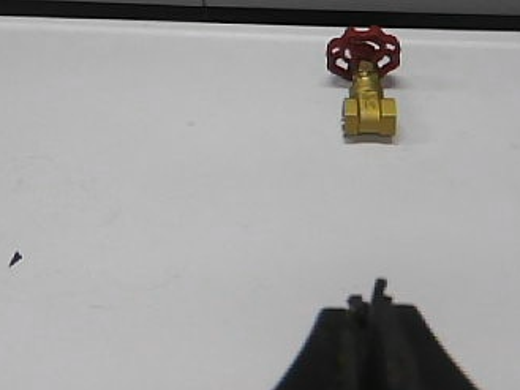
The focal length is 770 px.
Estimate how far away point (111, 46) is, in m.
0.56
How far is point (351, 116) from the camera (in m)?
0.49
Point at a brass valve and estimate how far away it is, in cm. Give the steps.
Position in the image: (364, 56)
Endpoints: (363, 29), (363, 135)
Span in pixels = 135 - 29 = 106 px
Physical span ≈ 7.4 cm
Distance from the camera = focal length × physical span / span in pixels = 770 × 7.4 / 106 = 53.8 cm
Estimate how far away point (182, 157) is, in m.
0.48
